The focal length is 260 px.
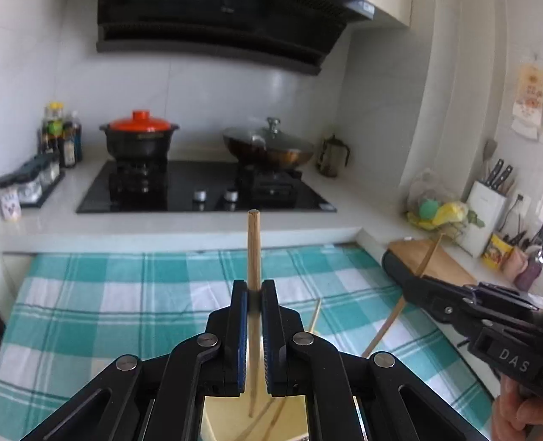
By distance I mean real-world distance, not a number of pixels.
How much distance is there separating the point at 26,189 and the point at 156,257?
1.360 feet

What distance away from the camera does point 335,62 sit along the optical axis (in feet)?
3.454

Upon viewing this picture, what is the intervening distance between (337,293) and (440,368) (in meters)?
0.299

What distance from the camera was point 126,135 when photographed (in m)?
0.604

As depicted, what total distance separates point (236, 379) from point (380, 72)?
1.143 metres

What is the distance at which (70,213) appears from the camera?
1.657 ft

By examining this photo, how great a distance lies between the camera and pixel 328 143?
1124mm

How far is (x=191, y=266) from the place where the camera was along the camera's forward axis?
0.538 m

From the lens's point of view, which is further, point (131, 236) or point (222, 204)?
point (222, 204)

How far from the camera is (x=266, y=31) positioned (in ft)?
2.494

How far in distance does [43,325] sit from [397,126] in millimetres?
1157

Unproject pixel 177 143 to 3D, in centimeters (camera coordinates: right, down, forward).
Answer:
(-38.2, -31.8, 99.1)

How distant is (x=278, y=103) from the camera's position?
1.065 m

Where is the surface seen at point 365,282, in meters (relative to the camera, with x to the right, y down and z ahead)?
(0.237, 0.155, 0.614)

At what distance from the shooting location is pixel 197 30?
2.301 feet

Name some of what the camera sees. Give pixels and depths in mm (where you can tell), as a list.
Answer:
- red-lidded pot (139, 138): 619 mm
- wok (268, 148): 718 mm
- wooden chopstick (254, 246)
- teal checked tablecloth (105, 305): 387 mm

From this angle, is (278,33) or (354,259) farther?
(278,33)
